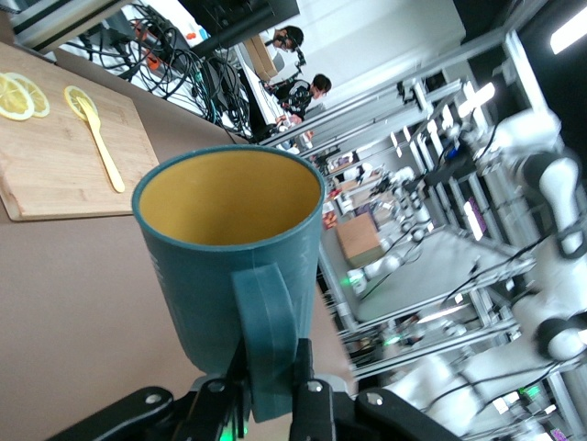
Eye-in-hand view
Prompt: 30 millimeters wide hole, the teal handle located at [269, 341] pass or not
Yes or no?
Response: yes

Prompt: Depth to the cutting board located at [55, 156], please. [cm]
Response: 46.3

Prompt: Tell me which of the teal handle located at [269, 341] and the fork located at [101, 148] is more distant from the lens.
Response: fork

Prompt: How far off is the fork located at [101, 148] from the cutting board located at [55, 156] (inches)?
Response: 3.7

